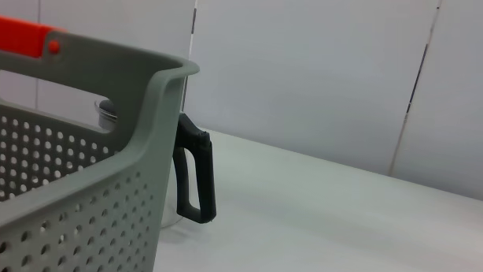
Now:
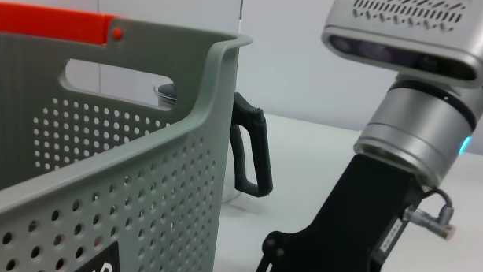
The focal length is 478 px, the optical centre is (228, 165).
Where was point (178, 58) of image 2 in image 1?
[119, 79]
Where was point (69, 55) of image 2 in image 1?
[0, 66]
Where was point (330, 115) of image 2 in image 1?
[278, 136]
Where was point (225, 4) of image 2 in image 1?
[177, 17]
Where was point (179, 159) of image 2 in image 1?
[111, 197]
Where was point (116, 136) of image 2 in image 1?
[47, 156]
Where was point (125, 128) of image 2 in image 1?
[57, 148]
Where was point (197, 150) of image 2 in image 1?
[133, 186]
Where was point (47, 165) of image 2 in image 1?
out of view
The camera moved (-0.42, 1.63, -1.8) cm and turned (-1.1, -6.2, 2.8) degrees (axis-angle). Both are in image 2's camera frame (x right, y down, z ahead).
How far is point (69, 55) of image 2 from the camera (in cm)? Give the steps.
Same point in image 1: (0, 66)
Lens distortion: small
Without the rotation = (0, 66) rotated by (1.1, 6.2, -2.8) degrees = (55, 71)
Disparity in y = 71 − 55 = 16 px
Pixels from centre = 71 − 165 = -94 px
Depth = (focal length × move down − pixels from centre × move ahead) / disparity = (478 × 1.63 − (-94) × (-1.8)) / 16 = (779.14 − 169.2) / 16 = 609.94 / 16 = 38.1 cm
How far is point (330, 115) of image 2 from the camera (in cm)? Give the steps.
Same point in image 1: (278, 136)
Lens distortion: small
Without the rotation = (278, 136) rotated by (1.1, 6.2, -2.8) degrees = (329, 122)
Disparity in y = 122 − 115 = 7 px, too small to triangulate
Estimated depth ≈ 87.8 cm
